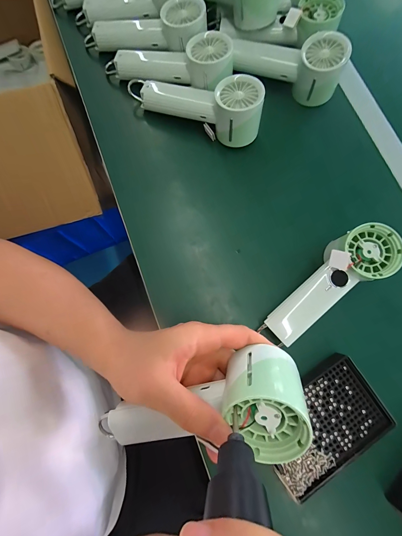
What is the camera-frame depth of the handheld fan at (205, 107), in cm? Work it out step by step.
Edges: (129, 94), (264, 87)
Real size across the view ≈ 18.7 cm
Size in the image = √((264 − 129)² + (94 − 87)²) = 135 px
Focal length ≈ 250 px
Distance from the camera = focal length × real size ÷ size in the image = 250 × 18.7 ÷ 135 = 34.6 cm
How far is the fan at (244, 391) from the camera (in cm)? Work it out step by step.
Edges: (115, 440), (294, 360)
Real size across the view ≈ 16.5 cm
Size in the image = √((294 − 115)² + (440 − 360)²) = 196 px
Distance from the camera = focal length × real size ÷ size in the image = 250 × 16.5 ÷ 196 = 21.0 cm
